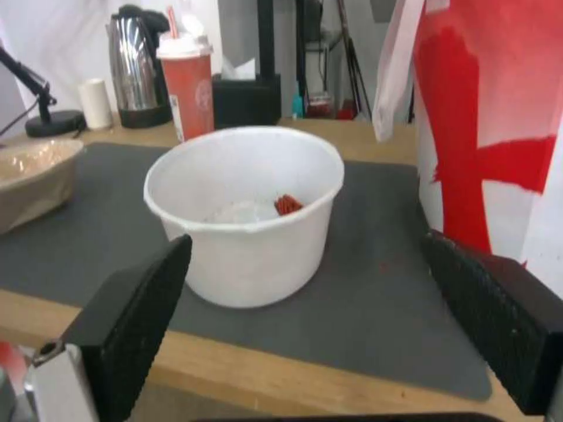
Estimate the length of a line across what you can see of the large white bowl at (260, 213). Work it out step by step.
Actual span ≈ 22.7 cm
Opposite edges: (217, 131), (299, 288)
Apparent span = √((299 − 217)² + (288 − 131)²) = 177 px
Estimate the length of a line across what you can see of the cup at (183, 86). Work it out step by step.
Actual span ≈ 7.0 cm
Opposite edges: (167, 87), (211, 86)
Apparent span = √((211 − 167)² + (87 − 86)²) = 44 px
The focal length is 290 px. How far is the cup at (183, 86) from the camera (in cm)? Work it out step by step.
Distance = focal length × actual span ÷ apparent span = 290 × 7.0 ÷ 44 = 46.1 cm
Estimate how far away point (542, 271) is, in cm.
21.2
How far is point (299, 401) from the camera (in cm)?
24.0
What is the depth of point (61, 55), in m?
0.978
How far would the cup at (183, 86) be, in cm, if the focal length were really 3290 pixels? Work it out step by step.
Distance = focal length × actual span ÷ apparent span = 3290 × 7.0 ÷ 44 = 523.4 cm
